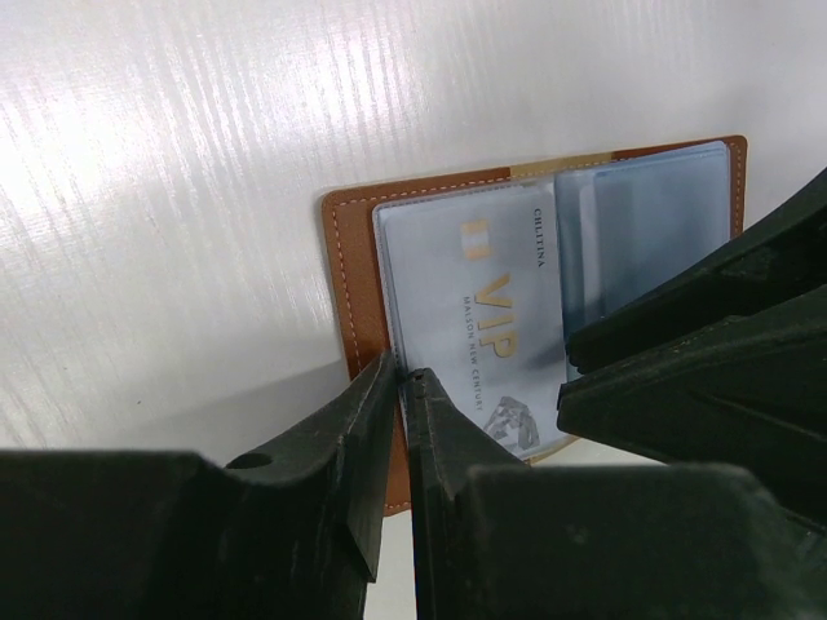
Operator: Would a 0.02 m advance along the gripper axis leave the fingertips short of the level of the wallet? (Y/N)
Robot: Y
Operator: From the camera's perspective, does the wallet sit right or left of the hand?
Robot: Left
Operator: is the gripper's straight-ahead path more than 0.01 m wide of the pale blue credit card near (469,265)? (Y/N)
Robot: Y
